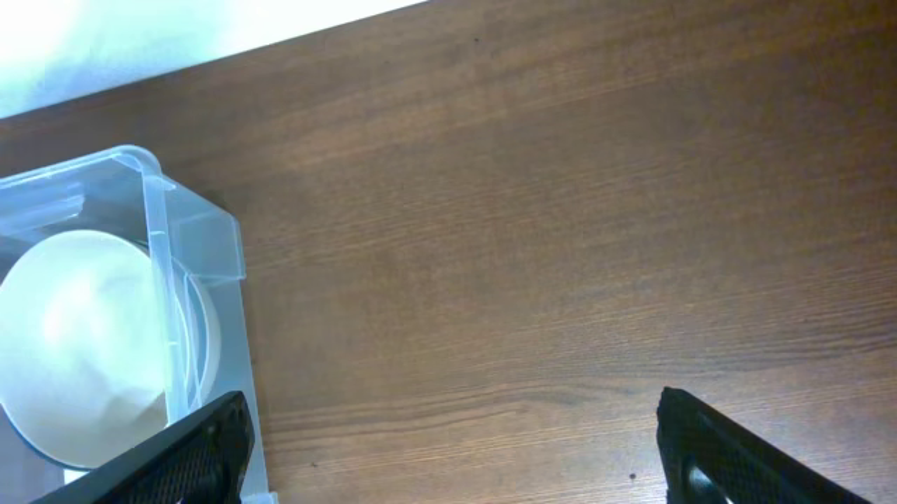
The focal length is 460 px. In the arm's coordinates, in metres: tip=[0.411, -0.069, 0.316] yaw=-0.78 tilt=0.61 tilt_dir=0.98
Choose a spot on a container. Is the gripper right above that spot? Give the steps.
Container: pixel (104, 191)
Spot straight below the gripper: (490, 350)
Offset right in the picture: about -0.321 m
Offset up in the picture: about 0.130 m
Picture right, in the arm's axes = (cos(yaw), sin(yaw)) = (cos(-0.78), sin(-0.78)) = (0.711, -0.703)
Picture up, in the arm's axes = (-sin(yaw), cos(yaw)) = (0.703, 0.711)
Move = offset right * picture right + offset up * picture up = -0.321 * (0.711, -0.703) + 0.130 * (0.703, 0.711) = (-0.137, 0.318) m
Target = tip + move = (0.411, -0.069) + (-0.137, 0.318) = (0.274, 0.249) m
Distance to move = sqrt((-0.137)^2 + 0.318^2) = 0.346 m
Lined up (within 0.02 m)? 0.346 >= 0.02, so no
